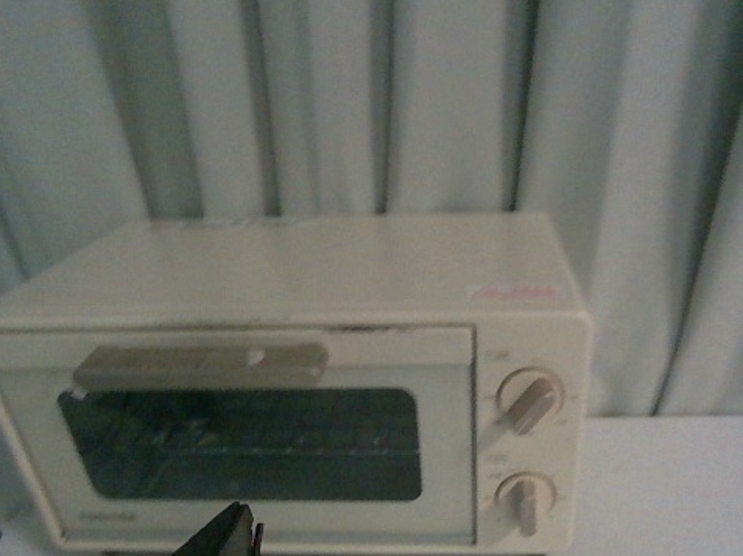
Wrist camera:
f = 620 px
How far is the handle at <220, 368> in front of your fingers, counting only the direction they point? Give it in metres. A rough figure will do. Still 0.20m.
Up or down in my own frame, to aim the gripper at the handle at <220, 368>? Go down.
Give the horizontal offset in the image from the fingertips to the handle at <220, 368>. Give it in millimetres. Close to 117mm left.
